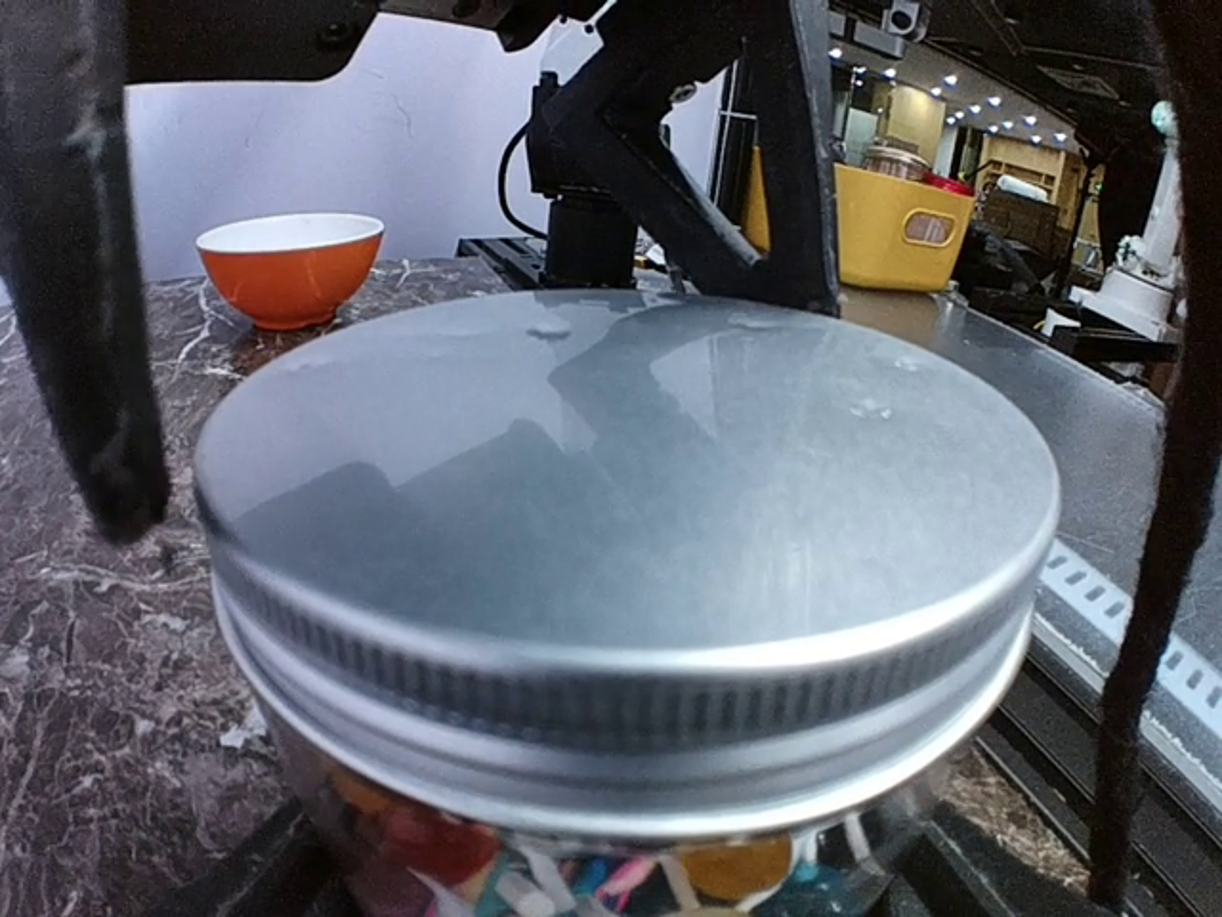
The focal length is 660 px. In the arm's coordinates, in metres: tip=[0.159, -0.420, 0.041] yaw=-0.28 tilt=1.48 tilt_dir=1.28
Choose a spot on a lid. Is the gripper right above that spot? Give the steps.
Lid: at (604, 564)
Spot straight below the gripper: (610, 809)
Gap right in the image ≈ -0.008 m
Gap up in the image ≈ -0.022 m, ignoring height (the point only appears above the landing spot because of the viewpoint)
Image right, in the arm's axes = (cos(yaw), sin(yaw)) = (cos(-0.28), sin(-0.28)) = (0.961, -0.276)
Image up, in the arm's axes = (-sin(yaw), cos(yaw)) = (0.276, 0.961)
Move = gap right · image right + gap up · image up = -0.008 · (0.961, -0.276) + (-0.022) · (0.276, 0.961) = (-0.014, -0.019) m
New position = tip + move = (0.159, -0.420) + (-0.014, -0.019) = (0.145, -0.439) m
Distance to move = √((-0.014)² + (-0.019)²) = 0.024 m
Lined up (within 0.02 m)? 0.024 ≥ 0.02, so no
